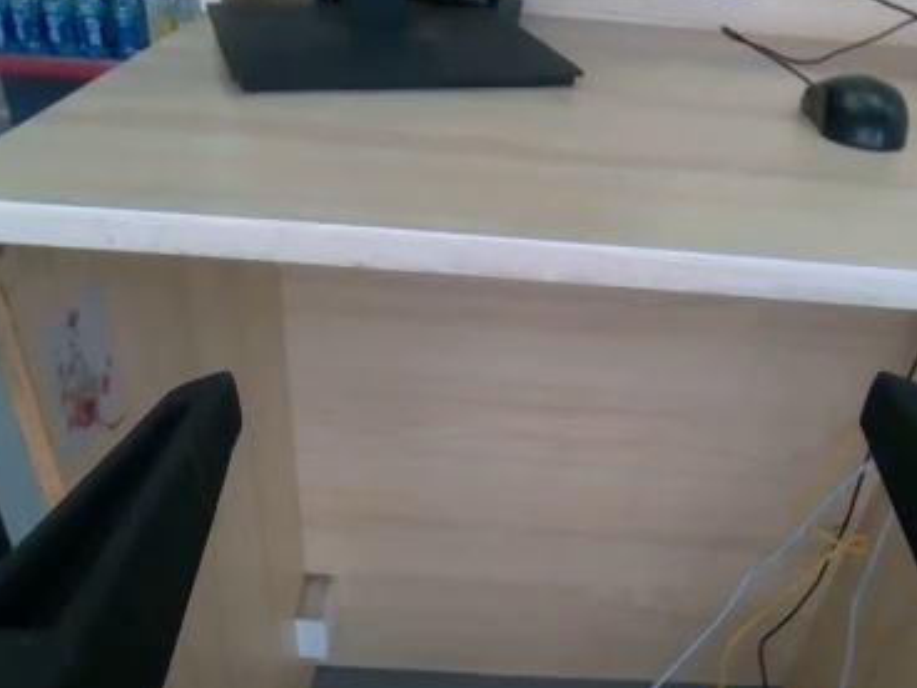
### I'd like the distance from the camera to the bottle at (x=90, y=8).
157.4 centimeters

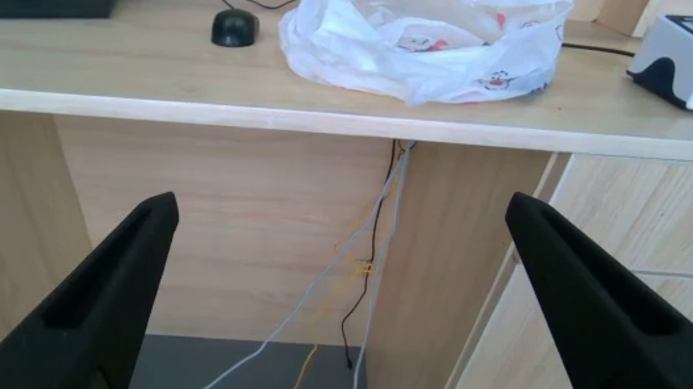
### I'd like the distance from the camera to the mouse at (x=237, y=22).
49.6 centimeters

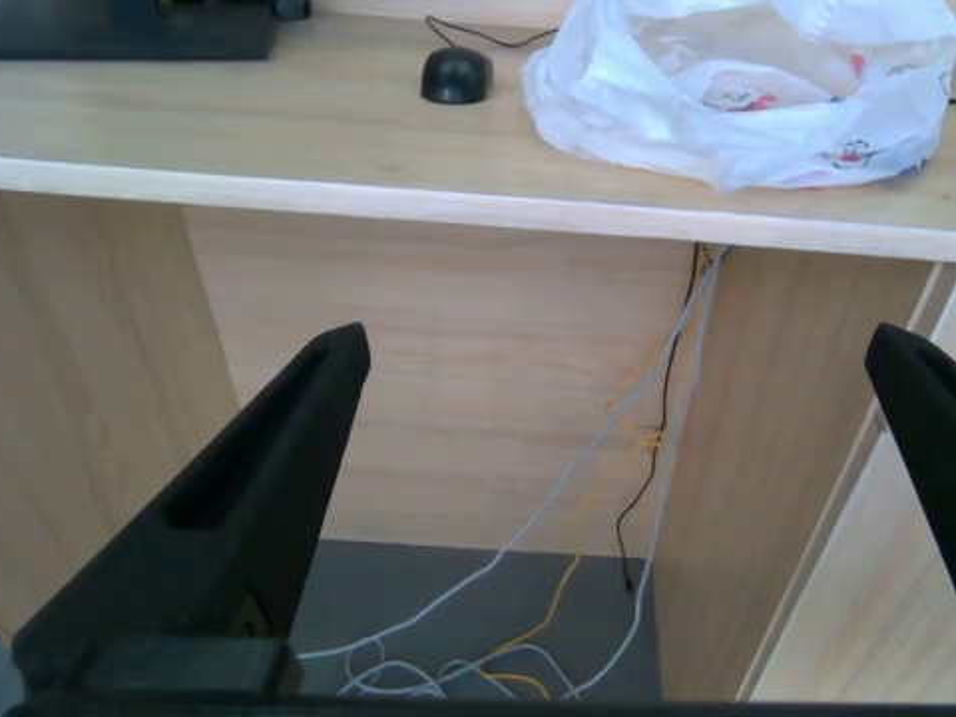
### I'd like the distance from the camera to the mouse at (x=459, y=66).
49.9 centimeters

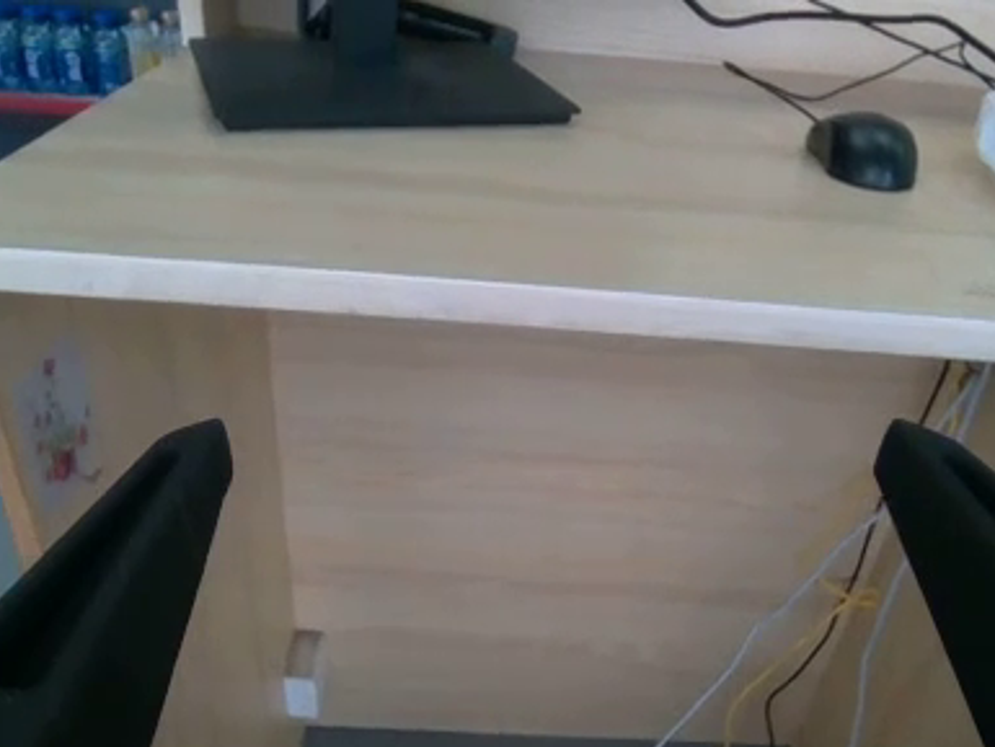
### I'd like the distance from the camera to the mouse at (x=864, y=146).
48.7 centimeters

